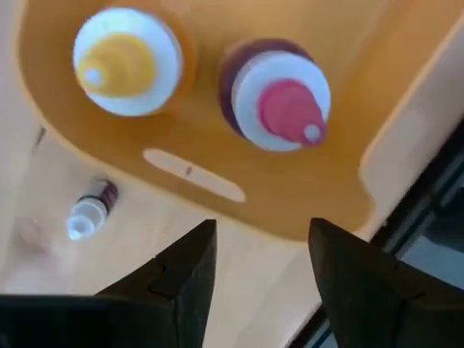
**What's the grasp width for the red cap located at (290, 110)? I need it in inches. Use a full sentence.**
The breadth of the red cap located at (290, 110) is about 0.8 inches.

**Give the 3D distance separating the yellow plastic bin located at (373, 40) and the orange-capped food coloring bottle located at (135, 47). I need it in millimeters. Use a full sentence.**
Going straight from the yellow plastic bin located at (373, 40) to the orange-capped food coloring bottle located at (135, 47) covers 142 millimeters.

